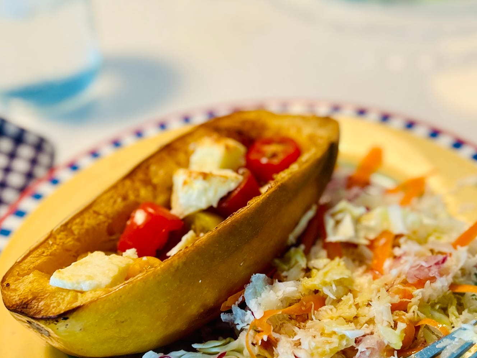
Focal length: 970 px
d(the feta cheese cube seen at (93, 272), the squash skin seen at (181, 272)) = 1 in
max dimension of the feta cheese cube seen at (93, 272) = 1 in
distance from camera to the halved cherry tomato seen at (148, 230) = 13 in
